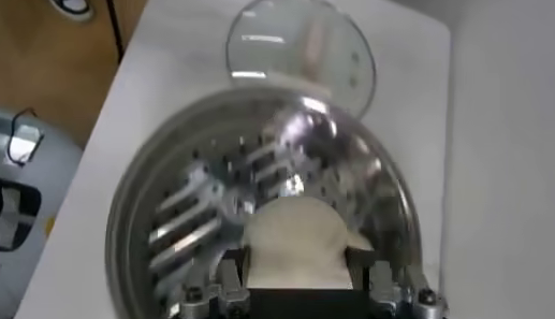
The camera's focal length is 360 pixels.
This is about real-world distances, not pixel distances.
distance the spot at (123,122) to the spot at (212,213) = 26 centimetres.
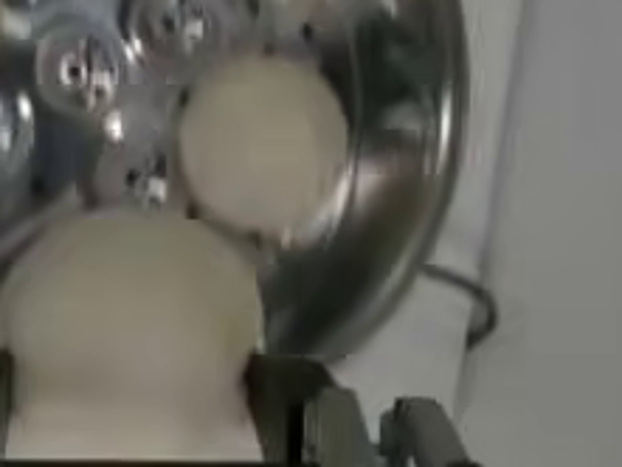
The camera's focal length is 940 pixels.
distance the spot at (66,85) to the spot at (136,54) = 4 centimetres.
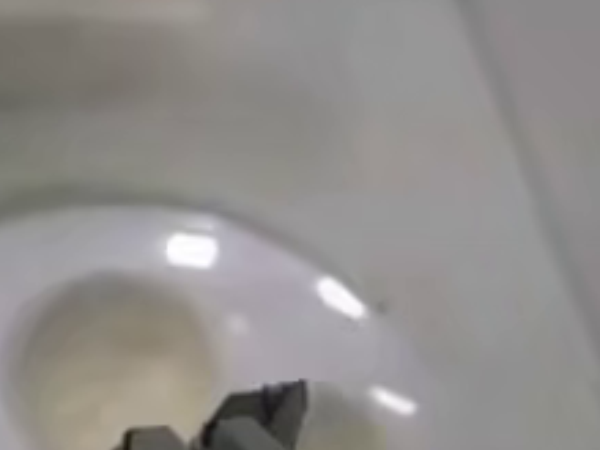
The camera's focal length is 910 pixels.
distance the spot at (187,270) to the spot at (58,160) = 8 centimetres.
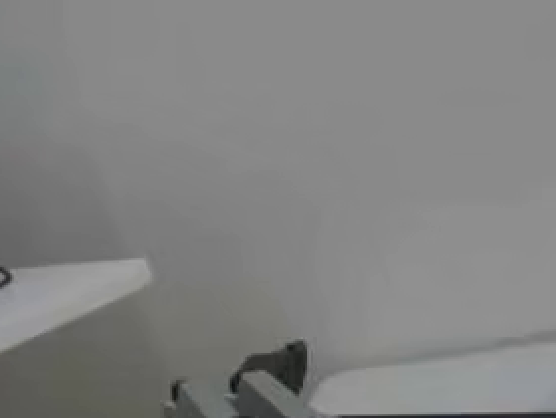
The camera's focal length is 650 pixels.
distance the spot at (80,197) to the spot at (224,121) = 21 centimetres.
